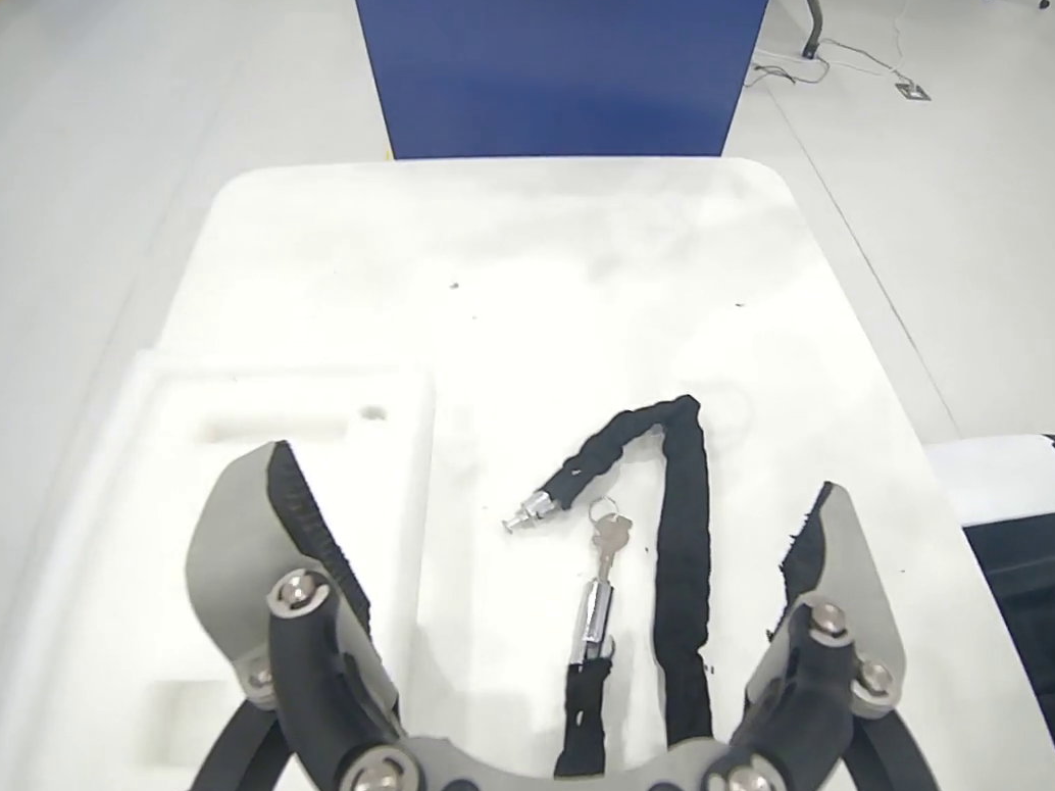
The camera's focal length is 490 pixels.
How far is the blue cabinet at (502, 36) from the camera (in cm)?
50.2
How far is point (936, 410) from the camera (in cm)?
118.4
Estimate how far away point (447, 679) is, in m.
0.281
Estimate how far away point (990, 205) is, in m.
1.603
